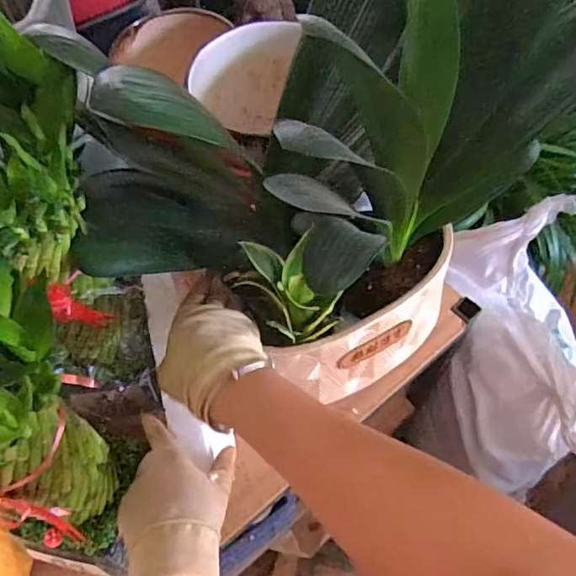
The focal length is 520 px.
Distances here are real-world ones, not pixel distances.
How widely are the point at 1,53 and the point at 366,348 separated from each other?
0.396 metres

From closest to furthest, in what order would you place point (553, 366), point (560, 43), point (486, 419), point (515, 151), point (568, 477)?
1. point (560, 43)
2. point (515, 151)
3. point (553, 366)
4. point (486, 419)
5. point (568, 477)

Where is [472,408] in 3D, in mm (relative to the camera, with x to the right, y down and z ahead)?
(307, 199, 858)

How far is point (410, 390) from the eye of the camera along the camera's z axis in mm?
1019

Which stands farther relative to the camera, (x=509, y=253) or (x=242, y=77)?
(x=509, y=253)

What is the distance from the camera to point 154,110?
0.306 m

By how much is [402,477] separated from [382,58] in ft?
1.006

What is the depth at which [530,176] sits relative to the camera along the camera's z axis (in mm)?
1120

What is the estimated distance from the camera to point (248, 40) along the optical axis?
660 millimetres

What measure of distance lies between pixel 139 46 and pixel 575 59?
0.675 metres

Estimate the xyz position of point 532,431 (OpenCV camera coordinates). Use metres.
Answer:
(0.360, 0.212, 0.762)

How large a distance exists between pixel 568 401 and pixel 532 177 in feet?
2.100

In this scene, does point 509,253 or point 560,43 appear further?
point 509,253

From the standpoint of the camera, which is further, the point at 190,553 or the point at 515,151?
the point at 515,151

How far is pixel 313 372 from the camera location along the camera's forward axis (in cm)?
52.8

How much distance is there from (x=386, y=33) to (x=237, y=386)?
290 millimetres

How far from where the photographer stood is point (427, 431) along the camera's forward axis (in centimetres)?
107.9

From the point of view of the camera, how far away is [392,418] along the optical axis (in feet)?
3.385

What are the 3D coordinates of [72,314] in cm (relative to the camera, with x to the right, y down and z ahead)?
(-19.1, 2.4, 45.8)

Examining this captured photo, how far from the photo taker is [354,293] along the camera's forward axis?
55.6 centimetres

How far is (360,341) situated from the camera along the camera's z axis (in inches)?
20.38

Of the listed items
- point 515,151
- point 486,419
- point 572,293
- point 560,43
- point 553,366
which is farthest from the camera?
point 572,293

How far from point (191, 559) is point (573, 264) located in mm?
1041
